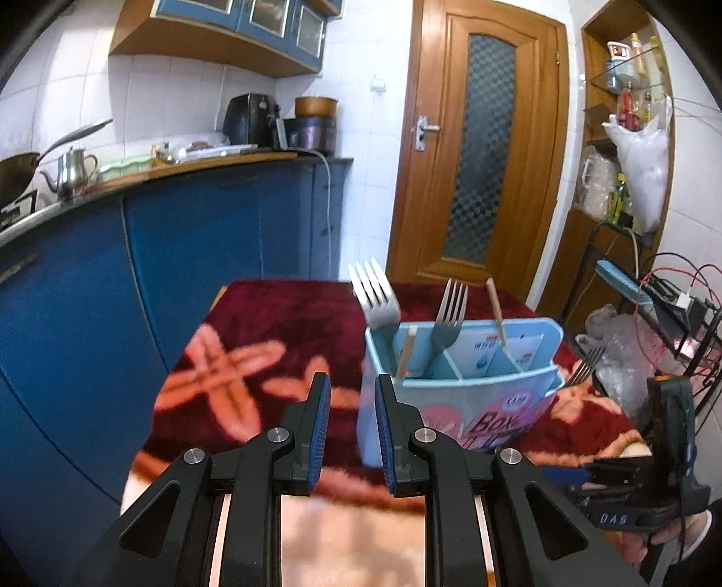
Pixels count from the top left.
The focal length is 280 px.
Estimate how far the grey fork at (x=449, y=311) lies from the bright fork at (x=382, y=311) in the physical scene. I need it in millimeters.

From the bright fork at (x=382, y=311) to the grey fork at (x=449, y=311) it is 55 mm.

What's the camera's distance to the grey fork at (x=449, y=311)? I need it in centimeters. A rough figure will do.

In camera coordinates, the grey fork at (x=449, y=311) has a depth of 21 cm.

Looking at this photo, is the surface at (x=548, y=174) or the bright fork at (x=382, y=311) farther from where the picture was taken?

From the camera's viewpoint, the farther of the surface at (x=548, y=174) and the bright fork at (x=382, y=311) is the surface at (x=548, y=174).

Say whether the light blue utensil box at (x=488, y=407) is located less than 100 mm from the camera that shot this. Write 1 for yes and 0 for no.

0

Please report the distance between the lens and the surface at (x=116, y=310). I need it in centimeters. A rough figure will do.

In this image, the depth of the surface at (x=116, y=310) is roughly 42 cm.

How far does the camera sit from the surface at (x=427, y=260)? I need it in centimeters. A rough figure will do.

Looking through the camera, the surface at (x=427, y=260) is about 144 cm away.

